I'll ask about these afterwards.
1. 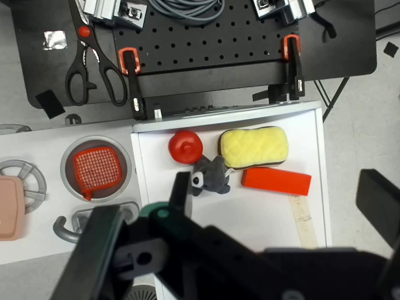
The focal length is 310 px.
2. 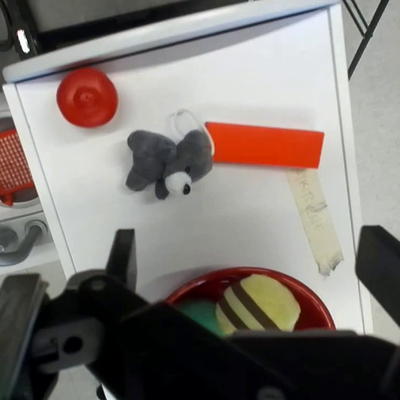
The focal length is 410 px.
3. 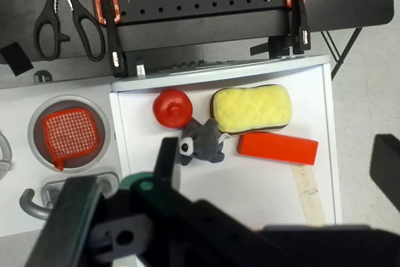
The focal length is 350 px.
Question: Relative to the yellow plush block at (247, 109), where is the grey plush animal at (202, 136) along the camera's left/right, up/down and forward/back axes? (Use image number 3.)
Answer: 0.045 meters to the left, then 0.028 meters down, then 0.006 meters back.

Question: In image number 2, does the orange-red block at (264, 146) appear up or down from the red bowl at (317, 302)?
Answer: Up.

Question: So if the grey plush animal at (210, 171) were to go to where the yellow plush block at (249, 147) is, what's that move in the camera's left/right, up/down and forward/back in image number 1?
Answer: 0.045 meters to the right, then 0.028 meters up, then 0.006 meters forward.

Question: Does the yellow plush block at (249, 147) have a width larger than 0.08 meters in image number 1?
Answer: No.

